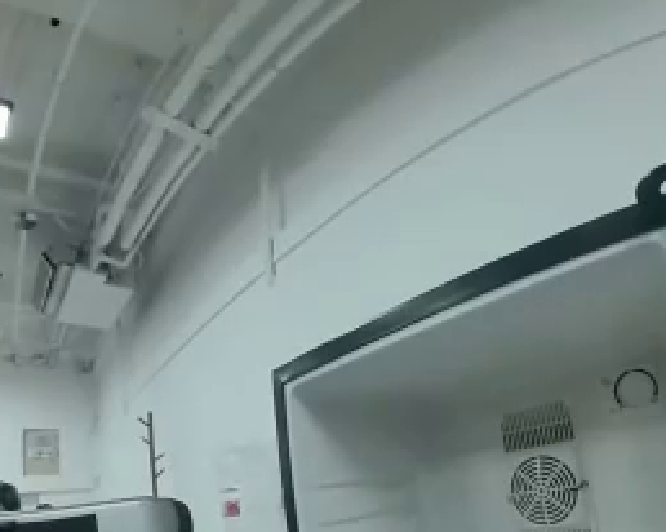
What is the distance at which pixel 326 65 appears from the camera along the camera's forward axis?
6.795 ft

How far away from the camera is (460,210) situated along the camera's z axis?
1143 millimetres

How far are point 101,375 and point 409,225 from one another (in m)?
4.115

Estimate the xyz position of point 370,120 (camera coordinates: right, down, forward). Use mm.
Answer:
(131, -580, 1620)

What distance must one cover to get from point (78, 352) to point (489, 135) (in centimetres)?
466.1

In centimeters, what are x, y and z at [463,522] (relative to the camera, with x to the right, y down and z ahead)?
(15.3, 31.0, 38.7)

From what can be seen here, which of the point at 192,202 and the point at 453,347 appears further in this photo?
the point at 192,202

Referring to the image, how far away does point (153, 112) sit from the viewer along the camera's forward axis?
178.7 cm

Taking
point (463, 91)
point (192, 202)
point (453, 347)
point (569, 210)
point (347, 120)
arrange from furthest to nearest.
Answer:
point (192, 202) > point (347, 120) > point (463, 91) > point (569, 210) > point (453, 347)

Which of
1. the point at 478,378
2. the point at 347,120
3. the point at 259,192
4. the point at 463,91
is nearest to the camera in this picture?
the point at 478,378

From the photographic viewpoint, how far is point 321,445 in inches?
15.23

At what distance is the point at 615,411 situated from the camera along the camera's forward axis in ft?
1.019

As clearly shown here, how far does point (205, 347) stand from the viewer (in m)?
2.120

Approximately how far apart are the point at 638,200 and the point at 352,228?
51.07 inches

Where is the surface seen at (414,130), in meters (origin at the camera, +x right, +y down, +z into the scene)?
(0.266, -0.484, 1.413)

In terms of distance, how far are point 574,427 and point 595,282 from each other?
0.213m

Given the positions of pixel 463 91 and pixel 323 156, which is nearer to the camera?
pixel 463 91

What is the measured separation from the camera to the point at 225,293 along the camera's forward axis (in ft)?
6.818

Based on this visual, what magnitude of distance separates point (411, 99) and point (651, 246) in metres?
1.431

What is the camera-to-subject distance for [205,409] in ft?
6.405

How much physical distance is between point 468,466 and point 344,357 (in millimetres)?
232

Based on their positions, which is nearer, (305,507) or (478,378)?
(305,507)

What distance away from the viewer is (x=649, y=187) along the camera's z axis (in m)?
0.180
